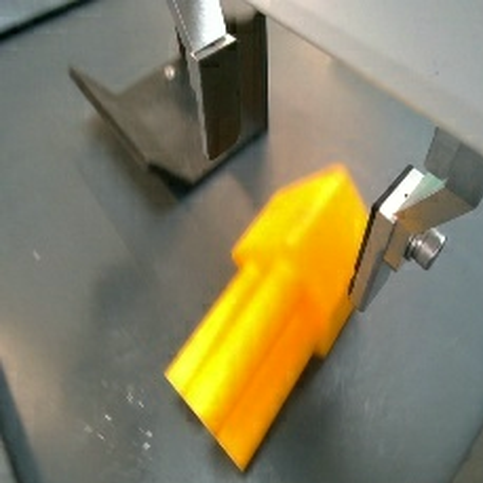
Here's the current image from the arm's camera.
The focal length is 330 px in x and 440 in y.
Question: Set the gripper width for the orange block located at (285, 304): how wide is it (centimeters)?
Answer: 5.5

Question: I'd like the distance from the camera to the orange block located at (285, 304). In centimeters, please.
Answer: 14.1

